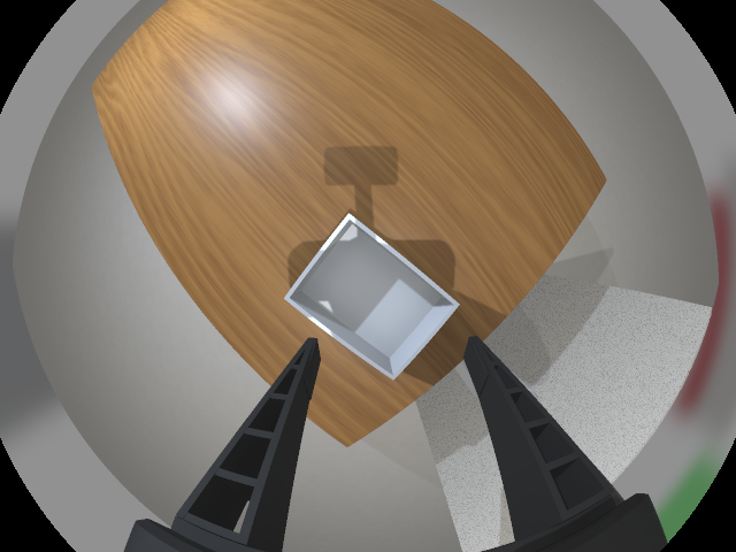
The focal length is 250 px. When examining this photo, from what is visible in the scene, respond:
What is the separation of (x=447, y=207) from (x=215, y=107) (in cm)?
40.9

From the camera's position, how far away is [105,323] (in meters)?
1.043

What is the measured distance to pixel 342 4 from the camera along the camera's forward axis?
0.272 meters

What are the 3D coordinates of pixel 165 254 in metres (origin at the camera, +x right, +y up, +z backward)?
(-0.338, 0.035, -0.320)

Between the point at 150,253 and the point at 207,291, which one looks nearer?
the point at 207,291

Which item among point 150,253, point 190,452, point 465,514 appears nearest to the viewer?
point 465,514

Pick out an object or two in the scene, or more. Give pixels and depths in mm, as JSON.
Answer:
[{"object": "bin", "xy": [370, 298], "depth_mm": 326}]

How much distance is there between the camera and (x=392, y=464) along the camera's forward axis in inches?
44.58

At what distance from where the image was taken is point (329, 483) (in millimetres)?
1151

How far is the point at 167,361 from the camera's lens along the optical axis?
1.065m

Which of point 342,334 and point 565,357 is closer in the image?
point 342,334

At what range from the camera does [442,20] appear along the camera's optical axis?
278mm

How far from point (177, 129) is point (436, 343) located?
22.10 inches

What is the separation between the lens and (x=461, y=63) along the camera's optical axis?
29.1cm

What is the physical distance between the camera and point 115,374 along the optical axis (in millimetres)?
1085

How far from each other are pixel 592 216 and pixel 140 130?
6.187ft

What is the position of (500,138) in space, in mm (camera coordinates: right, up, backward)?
(204, 211, -306)

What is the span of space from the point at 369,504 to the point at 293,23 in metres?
2.190
